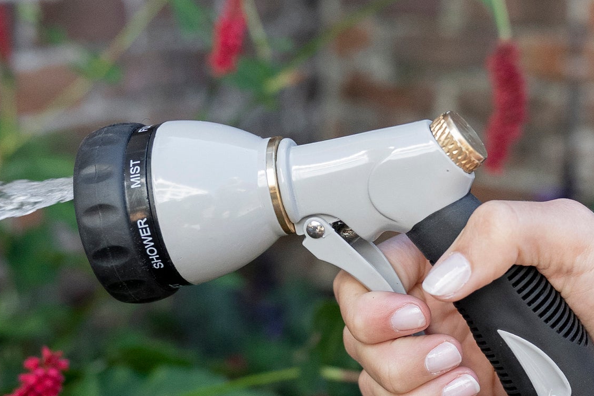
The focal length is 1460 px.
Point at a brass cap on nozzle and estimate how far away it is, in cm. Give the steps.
Position in the image: (458, 140)
Opposite edges: (439, 117), (478, 165)
Span in the image = sqrt((478 - 439)^2 + (165 - 117)^2) = 62 px
True span: about 2.1 cm
Depth = focal length * true span / span in the image = 1460 * 2.1 / 62 = 49.5 cm
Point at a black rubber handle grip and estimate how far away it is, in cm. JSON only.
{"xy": [526, 334], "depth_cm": 50.6}
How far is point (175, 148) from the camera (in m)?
0.489
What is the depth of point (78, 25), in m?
0.878
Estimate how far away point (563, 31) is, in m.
1.020
